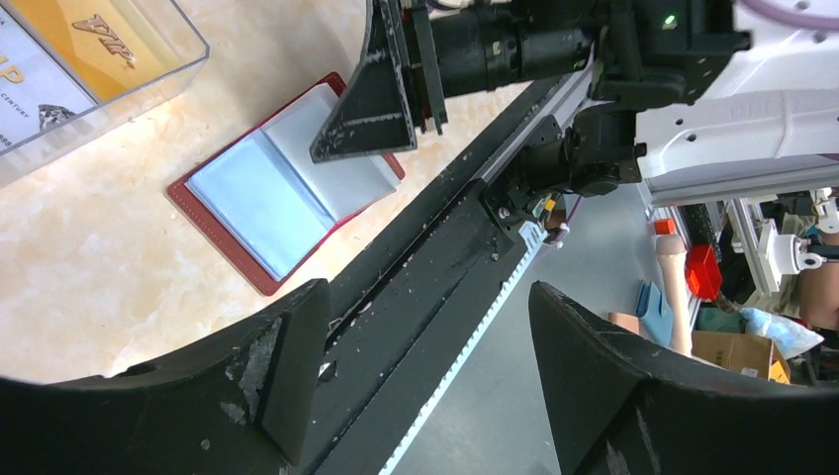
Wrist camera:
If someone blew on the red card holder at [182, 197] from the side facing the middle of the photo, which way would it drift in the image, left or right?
Left.
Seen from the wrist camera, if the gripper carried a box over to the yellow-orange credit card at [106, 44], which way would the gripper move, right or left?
Left.
